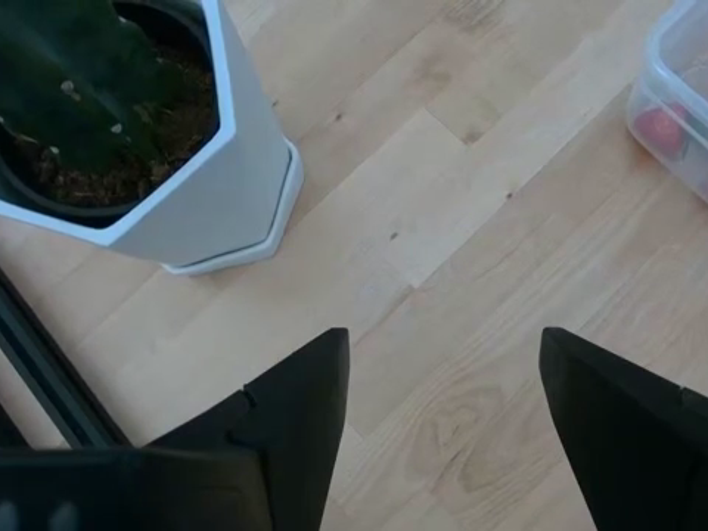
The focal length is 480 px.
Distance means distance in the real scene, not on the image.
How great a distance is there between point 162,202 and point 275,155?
95mm

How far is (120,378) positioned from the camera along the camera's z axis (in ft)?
1.144

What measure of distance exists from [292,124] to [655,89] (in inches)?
9.51

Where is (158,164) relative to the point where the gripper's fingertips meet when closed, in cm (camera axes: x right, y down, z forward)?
(-11.3, -6.8, 12.8)

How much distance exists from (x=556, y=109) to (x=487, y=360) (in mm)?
185

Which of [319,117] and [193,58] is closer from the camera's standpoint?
[193,58]

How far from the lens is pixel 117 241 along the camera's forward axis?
217mm

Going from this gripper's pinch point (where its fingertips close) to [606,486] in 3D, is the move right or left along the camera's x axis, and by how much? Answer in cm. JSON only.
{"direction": "right", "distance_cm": 2.0}

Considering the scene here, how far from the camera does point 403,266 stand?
12.87 inches

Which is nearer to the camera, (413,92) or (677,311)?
(677,311)

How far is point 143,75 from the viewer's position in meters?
0.227

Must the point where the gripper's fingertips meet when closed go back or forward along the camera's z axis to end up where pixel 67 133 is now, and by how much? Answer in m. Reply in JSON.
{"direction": "forward", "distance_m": 0.102}

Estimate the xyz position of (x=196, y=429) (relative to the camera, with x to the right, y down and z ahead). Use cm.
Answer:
(-2.0, 2.1, 6.4)

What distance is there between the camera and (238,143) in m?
0.221

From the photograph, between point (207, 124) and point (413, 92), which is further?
point (413, 92)

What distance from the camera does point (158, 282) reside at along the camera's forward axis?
35.8cm

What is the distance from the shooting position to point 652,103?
0.260 meters

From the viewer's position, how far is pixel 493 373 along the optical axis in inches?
11.87

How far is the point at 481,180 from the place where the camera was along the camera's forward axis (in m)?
0.329

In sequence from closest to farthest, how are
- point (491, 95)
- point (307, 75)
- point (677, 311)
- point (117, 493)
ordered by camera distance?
point (117, 493), point (677, 311), point (491, 95), point (307, 75)

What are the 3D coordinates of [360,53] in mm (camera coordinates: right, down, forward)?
(6, -162, 367)

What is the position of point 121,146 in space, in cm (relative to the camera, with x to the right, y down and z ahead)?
(-10.3, -5.3, 22.6)

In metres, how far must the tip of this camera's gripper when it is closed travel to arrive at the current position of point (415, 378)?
0.211

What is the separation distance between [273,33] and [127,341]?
0.257m

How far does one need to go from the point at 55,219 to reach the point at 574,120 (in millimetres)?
315

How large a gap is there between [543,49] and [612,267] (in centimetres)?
17.0

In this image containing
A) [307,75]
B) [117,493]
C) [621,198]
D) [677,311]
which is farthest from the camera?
[307,75]
